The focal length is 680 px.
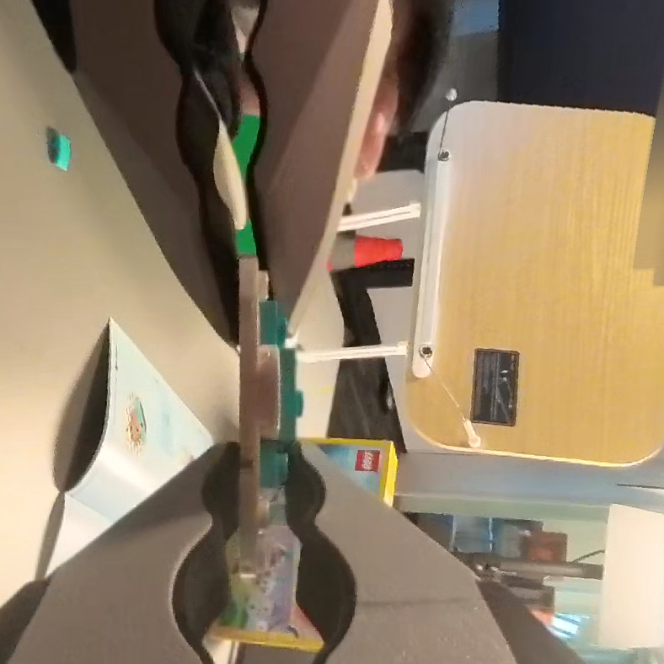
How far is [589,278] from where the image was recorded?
0.678 m

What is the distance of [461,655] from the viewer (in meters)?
0.078

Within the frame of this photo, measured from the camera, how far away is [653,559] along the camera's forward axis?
801mm

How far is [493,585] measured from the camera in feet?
0.300

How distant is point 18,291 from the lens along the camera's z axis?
0.356 meters

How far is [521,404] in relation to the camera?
628 mm

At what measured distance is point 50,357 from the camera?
0.377m
